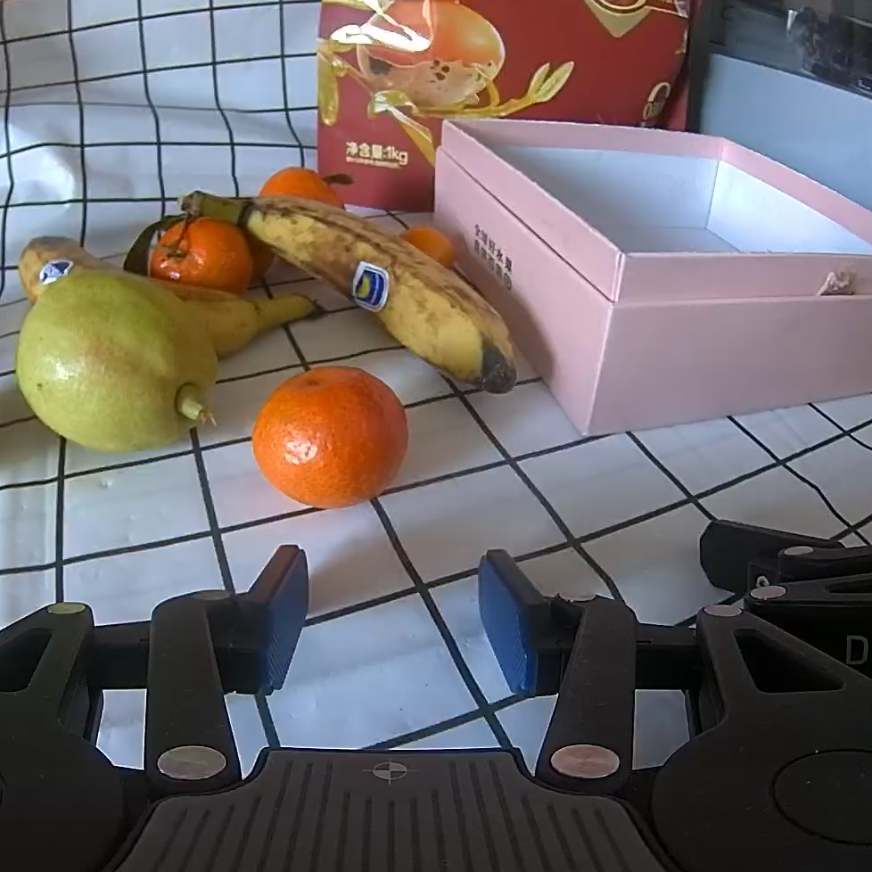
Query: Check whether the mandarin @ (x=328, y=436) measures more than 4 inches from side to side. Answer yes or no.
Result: no
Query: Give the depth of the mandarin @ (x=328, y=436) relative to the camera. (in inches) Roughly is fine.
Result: around 7 inches
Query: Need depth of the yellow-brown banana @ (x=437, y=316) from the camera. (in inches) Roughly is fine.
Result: around 9 inches
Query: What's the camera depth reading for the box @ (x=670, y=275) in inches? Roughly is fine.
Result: around 8 inches
